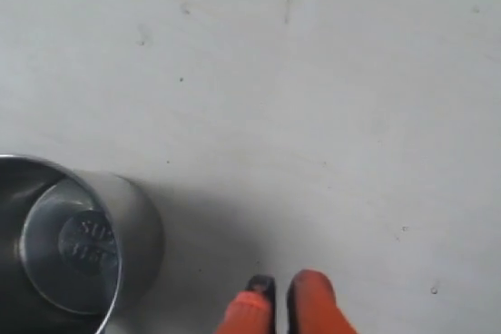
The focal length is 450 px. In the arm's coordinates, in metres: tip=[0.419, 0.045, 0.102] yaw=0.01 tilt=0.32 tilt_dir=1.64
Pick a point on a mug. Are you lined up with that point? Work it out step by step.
Mug: at (67, 260)
Spot straight below the gripper: (288, 236)
Error right in the picture: about -0.117 m
Error up in the picture: about -0.014 m
Picture right, in the arm's axes = (cos(yaw), sin(yaw)) = (cos(0.01), sin(0.01)) = (1.000, 0.010)
Picture up, in the arm's axes = (-sin(yaw), cos(yaw)) = (-0.010, 1.000)
Move = error right * picture right + error up * picture up = -0.117 * (1.000, 0.010) + (-0.014) * (-0.010, 1.000) = (-0.117, -0.015) m
Target = tip + move = (0.419, 0.045) + (-0.117, -0.015) = (0.302, 0.030) m
Distance to move = sqrt((-0.117)^2 + (-0.015)^2) = 0.118 m
Lined up (within 0.02 m)? 0.118 >= 0.02, so no
